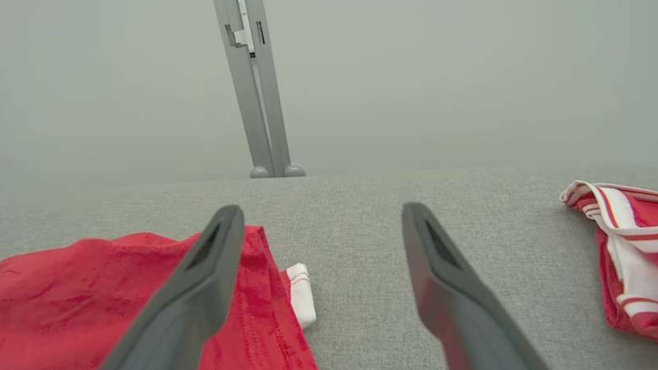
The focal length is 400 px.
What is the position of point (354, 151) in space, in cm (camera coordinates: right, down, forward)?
(4.6, -6.0, 74.3)

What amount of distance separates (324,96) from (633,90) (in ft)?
1.58

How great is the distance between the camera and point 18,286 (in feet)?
0.56

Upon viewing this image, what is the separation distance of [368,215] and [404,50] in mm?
375

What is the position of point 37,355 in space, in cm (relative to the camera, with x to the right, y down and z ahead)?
(-12.6, 7.4, 16.4)

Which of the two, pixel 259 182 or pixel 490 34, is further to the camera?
pixel 490 34

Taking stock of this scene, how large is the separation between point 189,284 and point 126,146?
2.693 feet

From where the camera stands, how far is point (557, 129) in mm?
676

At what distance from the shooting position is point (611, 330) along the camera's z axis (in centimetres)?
23.9

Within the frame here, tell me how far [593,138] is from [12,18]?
3.390 feet

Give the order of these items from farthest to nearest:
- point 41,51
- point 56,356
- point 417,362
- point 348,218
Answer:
1. point 41,51
2. point 348,218
3. point 417,362
4. point 56,356

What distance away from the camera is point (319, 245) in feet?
1.08

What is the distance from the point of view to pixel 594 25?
0.59 meters

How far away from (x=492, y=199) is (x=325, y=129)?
402mm

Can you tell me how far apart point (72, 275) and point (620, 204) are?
1.112 feet

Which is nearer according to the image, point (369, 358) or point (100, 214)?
point (369, 358)

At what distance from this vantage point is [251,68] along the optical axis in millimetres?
691

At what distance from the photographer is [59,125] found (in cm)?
79.1

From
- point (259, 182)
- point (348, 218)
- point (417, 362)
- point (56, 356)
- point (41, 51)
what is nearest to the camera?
point (56, 356)

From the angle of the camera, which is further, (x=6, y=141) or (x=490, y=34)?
(x=6, y=141)

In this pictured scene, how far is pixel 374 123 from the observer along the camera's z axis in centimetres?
71.1

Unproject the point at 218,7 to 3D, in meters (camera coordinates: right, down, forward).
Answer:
(-0.180, -0.288, 0.644)

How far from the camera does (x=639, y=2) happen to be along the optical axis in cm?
57.1
